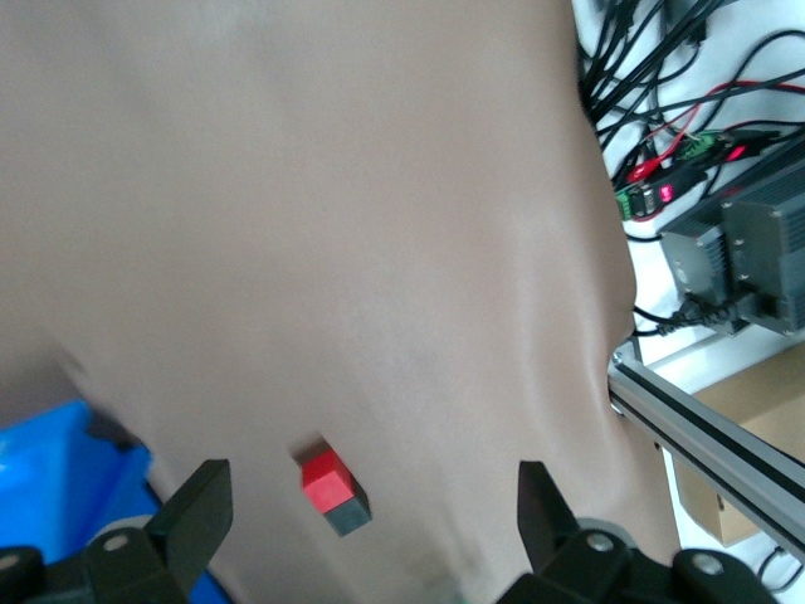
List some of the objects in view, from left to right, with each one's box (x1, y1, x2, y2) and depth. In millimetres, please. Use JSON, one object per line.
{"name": "blue plastic container", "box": [0, 400, 230, 604], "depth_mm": 284}
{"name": "red and gray block", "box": [302, 449, 371, 536], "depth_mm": 428}
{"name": "cardboard box", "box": [674, 344, 805, 545], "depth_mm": 532}

